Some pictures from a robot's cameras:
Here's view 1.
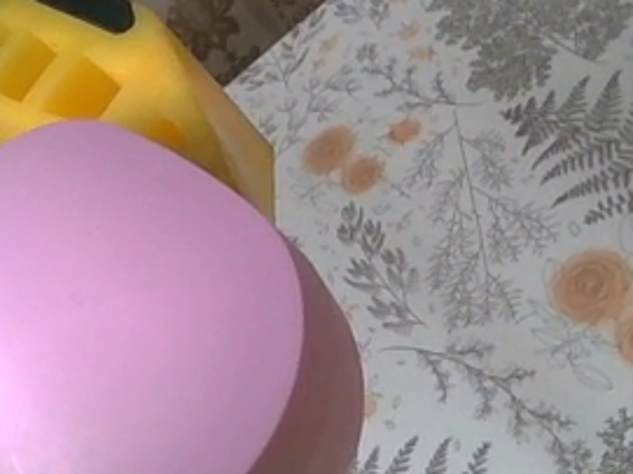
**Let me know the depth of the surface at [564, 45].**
The distance between the lens and the surface at [564, 45] is 0.555 metres.

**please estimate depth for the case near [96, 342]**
The camera is separated from the case near [96, 342] by 0.091 metres.

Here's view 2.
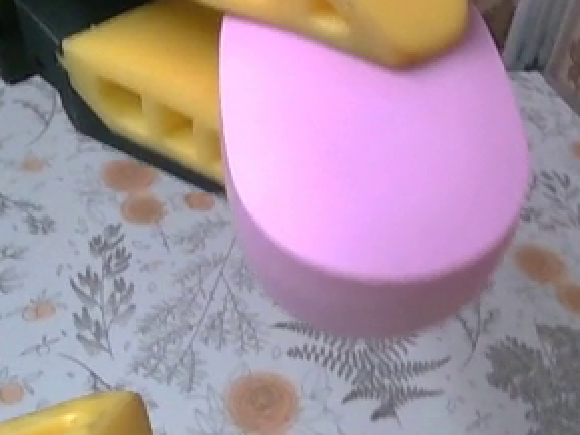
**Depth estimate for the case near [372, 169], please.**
From the viewpoint of this photo, the case near [372, 169] is 0.096 metres away.

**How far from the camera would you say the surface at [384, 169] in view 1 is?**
The distance between the camera and the surface at [384, 169] in view 1 comes out to 0.574 metres.

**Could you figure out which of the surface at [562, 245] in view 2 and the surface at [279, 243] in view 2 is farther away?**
Of the surface at [562, 245] in view 2 and the surface at [279, 243] in view 2, the more remote from the camera is the surface at [562, 245] in view 2.

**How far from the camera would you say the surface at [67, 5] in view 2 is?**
The surface at [67, 5] in view 2 is at a depth of 0.145 metres.

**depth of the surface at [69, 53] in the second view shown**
The distance between the lens and the surface at [69, 53] in the second view shown is 0.140 metres.

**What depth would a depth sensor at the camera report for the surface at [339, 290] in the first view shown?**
Along the camera's viewing axis, the surface at [339, 290] in the first view shown is 0.536 metres out.

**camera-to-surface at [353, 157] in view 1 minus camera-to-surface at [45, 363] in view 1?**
The additional distance from the camera to the surface at [353, 157] in view 1, beyond the surface at [45, 363] in view 1, is 0.503 metres.

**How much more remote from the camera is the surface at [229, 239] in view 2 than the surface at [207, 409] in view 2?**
Depth-wise, the surface at [229, 239] in view 2 exceeds the surface at [207, 409] in view 2 by 0.106 metres.

